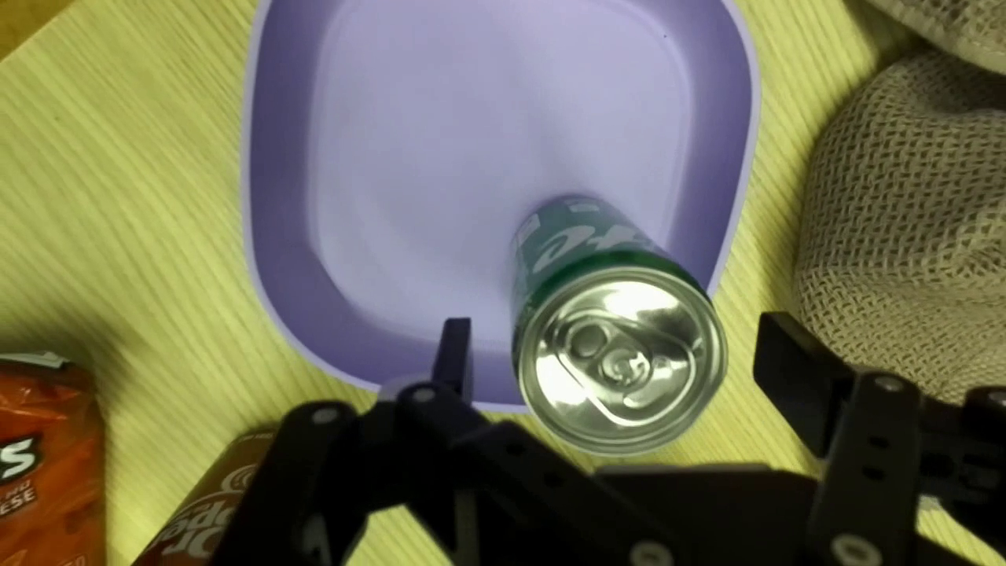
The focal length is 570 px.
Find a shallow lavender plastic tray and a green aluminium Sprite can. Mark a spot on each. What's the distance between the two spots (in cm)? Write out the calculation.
Shallow lavender plastic tray: pixel (445, 111), depth ≈ 23.1 cm
Green aluminium Sprite can: pixel (619, 340), depth ≈ 14.7 cm
Offset in the image plane ≈ 9.9 cm
Depth offset = 23.1 - 14.7 = 8.4 cm
Straight-line distance = √(offset in the image plane² + depth offset²) = √(9.9² + 8.4²) = 13.0 cm
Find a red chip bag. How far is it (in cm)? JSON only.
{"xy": [50, 417], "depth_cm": 23.2}
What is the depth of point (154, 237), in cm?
24.5
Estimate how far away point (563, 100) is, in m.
0.23
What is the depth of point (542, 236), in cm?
19.1
